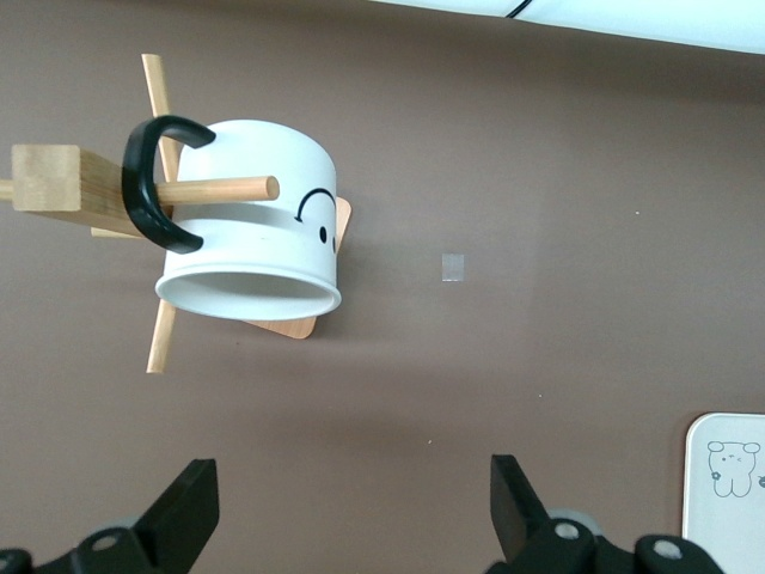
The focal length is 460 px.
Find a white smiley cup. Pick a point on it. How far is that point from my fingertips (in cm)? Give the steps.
Where the fingertips would meet: pixel (357, 467), depth ≈ 16.4 cm
White smiley cup: pixel (254, 260), depth ≈ 21.3 cm
Forward = object depth − fingertip depth = 21.3 − 16.4 = 4.9 cm
Right of the fingertips ≈ -5.0 cm
Down from the fingertips ≈ -7.7 cm
Total distance = √(forward² + right² + down²) = √(4.9² + (-5.0)² + (-7.7)²) = 10.4 cm
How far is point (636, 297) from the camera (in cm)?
51.9
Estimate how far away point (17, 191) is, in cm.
17.7
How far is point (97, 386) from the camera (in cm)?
51.0
